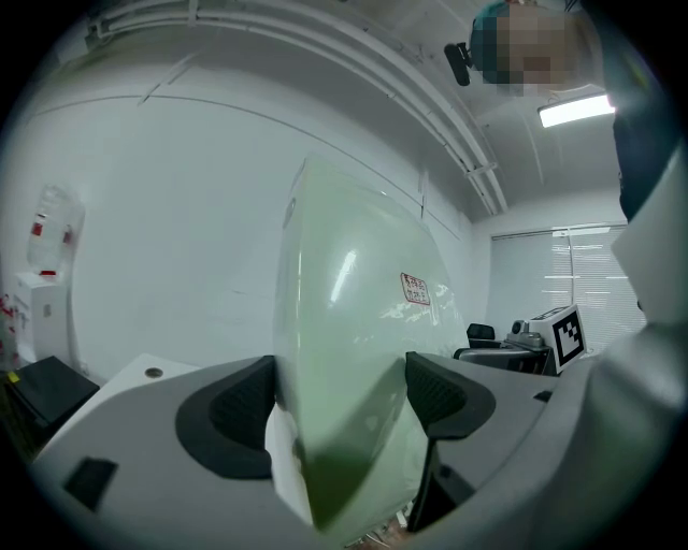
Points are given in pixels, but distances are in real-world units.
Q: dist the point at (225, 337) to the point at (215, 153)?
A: 100.1 cm
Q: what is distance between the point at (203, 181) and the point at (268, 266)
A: 58.8 cm
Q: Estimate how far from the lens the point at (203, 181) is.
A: 61.4 cm
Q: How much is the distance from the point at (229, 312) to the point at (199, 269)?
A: 25.9 cm
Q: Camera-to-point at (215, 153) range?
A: 62.4 cm
